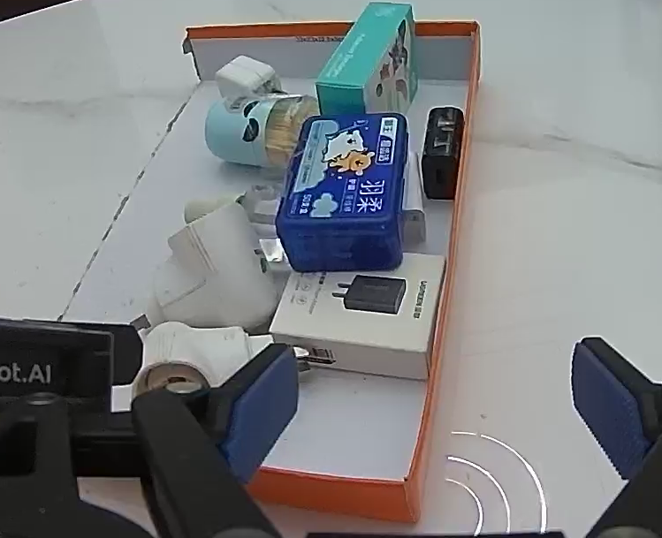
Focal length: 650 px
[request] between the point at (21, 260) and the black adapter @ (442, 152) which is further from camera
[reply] The point at (21, 260).
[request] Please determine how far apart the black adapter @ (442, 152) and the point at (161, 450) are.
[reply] 12.1 inches.
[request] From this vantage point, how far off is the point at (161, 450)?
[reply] 3.2 inches.
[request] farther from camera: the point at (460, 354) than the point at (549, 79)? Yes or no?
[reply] No.
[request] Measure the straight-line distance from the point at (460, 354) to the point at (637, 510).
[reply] 10.2 inches.
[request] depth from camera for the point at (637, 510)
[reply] 2.4 inches.
